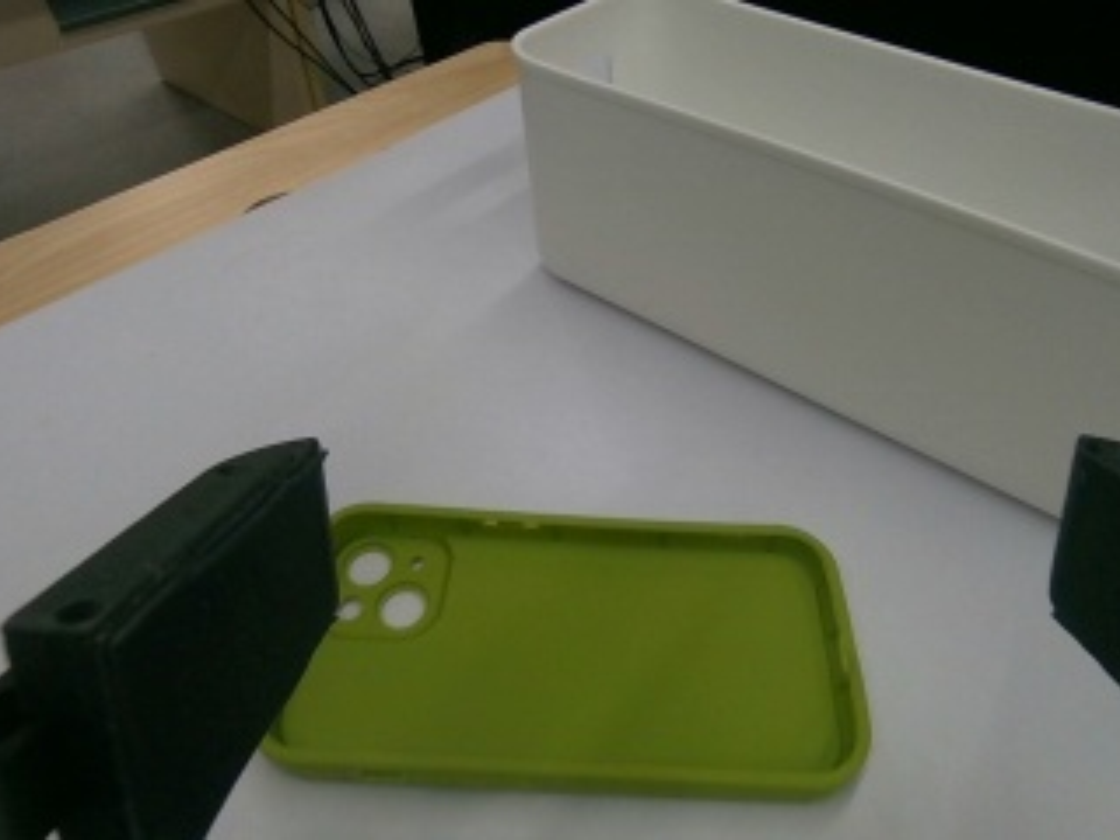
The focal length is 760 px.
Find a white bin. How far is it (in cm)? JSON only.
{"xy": [1013, 267], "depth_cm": 19.9}
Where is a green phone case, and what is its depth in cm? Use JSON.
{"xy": [582, 656], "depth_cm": 20.8}
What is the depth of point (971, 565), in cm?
23.5
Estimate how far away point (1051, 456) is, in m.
0.226
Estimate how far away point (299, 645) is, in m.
0.080
